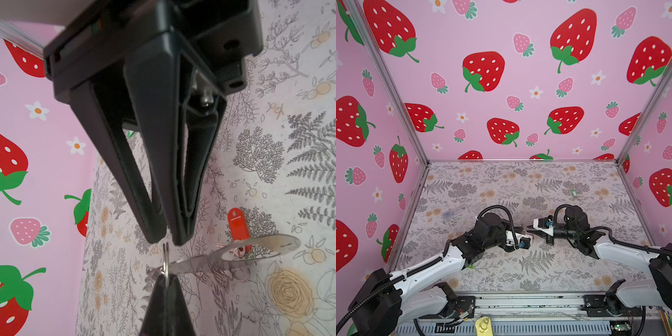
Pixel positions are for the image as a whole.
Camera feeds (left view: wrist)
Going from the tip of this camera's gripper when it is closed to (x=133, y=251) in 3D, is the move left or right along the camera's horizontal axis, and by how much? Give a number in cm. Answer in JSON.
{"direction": "left", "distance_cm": 6.9}

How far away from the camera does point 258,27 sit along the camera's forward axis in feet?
0.28

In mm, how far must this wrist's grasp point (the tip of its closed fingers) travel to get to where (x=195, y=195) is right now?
44

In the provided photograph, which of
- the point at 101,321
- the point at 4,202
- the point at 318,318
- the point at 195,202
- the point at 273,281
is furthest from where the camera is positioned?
the point at 4,202

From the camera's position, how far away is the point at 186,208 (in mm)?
92

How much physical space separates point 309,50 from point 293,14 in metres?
0.06

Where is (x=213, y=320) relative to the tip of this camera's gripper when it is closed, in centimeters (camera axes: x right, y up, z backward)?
(5.6, -11.8, -12.8)

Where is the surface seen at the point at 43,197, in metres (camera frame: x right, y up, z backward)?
(-0.366, -0.083, -0.549)

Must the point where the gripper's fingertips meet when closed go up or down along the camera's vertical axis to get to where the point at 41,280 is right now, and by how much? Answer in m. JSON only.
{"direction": "down", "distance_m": 0.223}

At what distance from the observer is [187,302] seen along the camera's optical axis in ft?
0.82

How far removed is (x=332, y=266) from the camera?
6.22 inches

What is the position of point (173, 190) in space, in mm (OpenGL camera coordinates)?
(2, -10, -81)

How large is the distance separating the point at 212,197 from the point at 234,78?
0.613ft

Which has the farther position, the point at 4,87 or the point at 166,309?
the point at 4,87

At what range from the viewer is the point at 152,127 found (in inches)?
2.92

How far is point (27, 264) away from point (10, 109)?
1.366 feet

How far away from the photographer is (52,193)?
566 mm

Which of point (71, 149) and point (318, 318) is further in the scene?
point (71, 149)

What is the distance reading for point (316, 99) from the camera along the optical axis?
20.0 cm

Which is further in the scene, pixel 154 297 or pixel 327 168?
pixel 327 168

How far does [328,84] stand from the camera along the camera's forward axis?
0.642 ft

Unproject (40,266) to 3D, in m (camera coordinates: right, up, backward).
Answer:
(-0.344, -0.246, -0.494)

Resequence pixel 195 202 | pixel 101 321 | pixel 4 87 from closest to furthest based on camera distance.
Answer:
pixel 195 202
pixel 101 321
pixel 4 87

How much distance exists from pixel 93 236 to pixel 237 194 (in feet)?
1.43

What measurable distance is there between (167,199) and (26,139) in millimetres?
647

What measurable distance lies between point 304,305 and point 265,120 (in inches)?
7.31

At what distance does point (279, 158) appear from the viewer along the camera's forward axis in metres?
0.21
